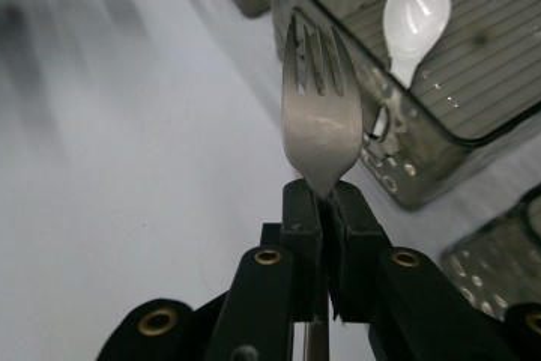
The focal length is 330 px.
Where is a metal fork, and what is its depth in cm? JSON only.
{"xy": [322, 116], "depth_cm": 10.0}
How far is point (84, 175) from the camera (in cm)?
20.9
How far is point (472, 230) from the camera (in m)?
0.176
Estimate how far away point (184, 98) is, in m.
0.228
